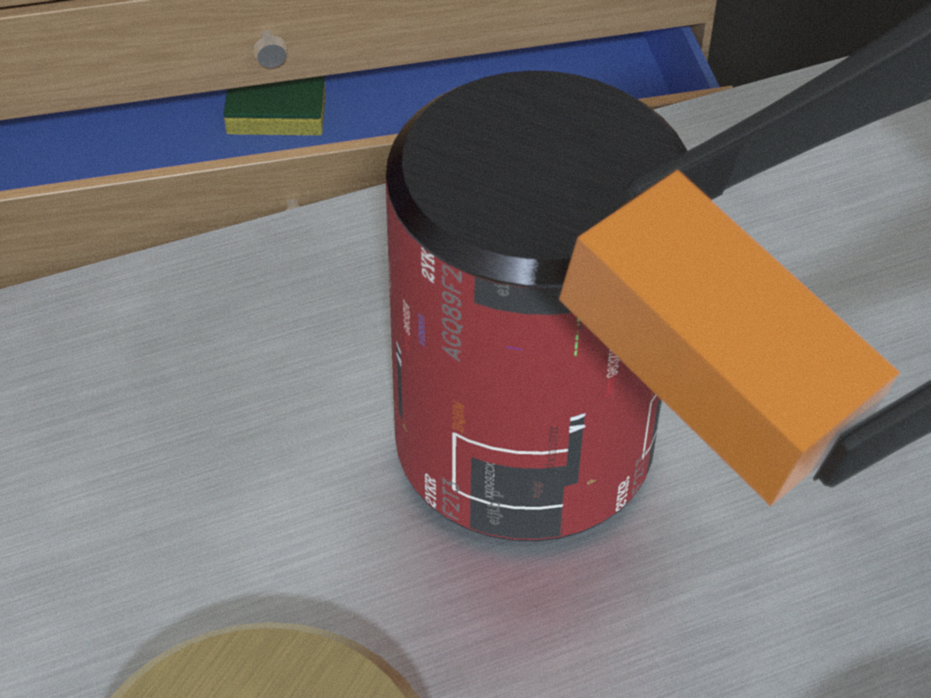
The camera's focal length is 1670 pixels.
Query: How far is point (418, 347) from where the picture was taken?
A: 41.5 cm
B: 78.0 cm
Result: A: 41.5 cm
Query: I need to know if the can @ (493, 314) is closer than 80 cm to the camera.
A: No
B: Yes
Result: B: Yes
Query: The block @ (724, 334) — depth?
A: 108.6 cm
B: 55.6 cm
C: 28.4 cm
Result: C: 28.4 cm
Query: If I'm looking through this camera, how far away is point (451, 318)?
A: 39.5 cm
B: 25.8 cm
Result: A: 39.5 cm
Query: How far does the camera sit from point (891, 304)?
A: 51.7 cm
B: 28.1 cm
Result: A: 51.7 cm
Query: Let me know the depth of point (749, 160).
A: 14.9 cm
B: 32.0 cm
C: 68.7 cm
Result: B: 32.0 cm
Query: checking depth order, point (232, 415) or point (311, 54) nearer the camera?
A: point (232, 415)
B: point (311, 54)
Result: A: point (232, 415)
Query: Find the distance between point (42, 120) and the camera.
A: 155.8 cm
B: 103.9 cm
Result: A: 155.8 cm
